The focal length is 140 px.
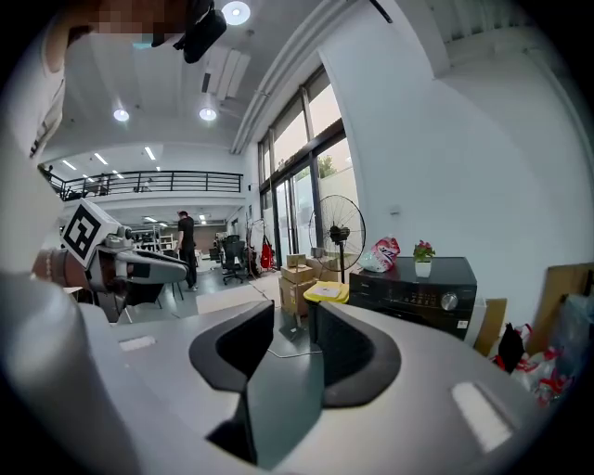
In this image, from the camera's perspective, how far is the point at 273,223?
140.52 inches

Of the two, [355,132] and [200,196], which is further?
[200,196]

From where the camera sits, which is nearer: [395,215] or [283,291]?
[395,215]

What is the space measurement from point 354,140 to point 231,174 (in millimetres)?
4328

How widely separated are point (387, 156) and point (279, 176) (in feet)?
8.19

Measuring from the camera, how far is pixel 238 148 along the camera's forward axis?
14.457ft

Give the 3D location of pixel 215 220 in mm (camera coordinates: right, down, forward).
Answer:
(-3251, -487, 5326)

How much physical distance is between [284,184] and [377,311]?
3038 millimetres

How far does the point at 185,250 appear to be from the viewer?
7.946 feet

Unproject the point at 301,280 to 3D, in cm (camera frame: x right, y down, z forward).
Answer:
(7.9, 58.1, 161.6)

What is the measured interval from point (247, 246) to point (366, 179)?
3.02 m

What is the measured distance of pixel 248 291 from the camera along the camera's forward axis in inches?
94.84

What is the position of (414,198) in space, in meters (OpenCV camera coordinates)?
(1.006, -0.286, 0.945)

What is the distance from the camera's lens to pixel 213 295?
223.2cm

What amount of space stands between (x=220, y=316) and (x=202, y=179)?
16.936 ft

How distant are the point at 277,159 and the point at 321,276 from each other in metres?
3.00

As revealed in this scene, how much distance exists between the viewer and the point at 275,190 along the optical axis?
3.49m

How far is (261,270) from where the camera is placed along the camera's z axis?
332.7 cm

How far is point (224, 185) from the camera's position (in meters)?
4.31

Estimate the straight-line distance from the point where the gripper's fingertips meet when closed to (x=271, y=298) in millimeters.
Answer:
2296

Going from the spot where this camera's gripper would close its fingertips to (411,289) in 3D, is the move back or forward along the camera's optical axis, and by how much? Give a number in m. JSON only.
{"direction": "forward", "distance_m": 0.334}

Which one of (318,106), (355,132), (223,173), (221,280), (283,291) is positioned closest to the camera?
(355,132)

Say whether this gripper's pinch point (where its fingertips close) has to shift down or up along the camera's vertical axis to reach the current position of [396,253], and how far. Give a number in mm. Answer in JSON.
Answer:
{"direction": "down", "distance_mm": 73}

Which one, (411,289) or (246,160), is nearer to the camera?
(411,289)

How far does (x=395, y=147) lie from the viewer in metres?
1.00

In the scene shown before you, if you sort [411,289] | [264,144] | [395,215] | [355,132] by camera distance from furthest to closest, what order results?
1. [264,144]
2. [355,132]
3. [395,215]
4. [411,289]

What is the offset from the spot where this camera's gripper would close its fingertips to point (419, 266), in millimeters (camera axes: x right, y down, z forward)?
(539, 94, 360)
